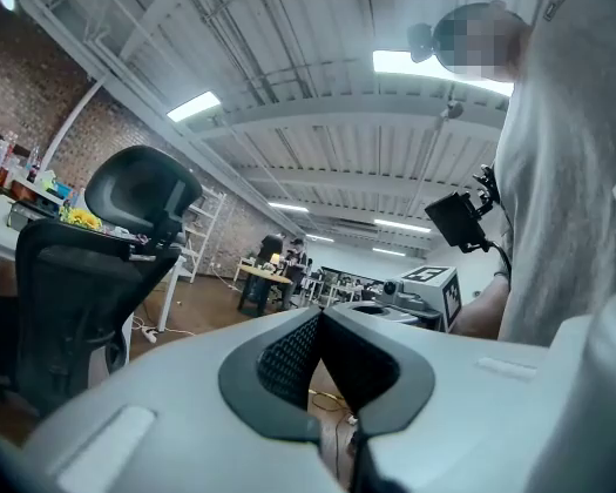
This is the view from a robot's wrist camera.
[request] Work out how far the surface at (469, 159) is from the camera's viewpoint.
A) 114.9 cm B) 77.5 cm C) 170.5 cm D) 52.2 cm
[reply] C
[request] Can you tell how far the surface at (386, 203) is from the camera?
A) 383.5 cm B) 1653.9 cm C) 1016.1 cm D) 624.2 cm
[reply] A
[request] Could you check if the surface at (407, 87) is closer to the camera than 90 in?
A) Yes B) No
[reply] A
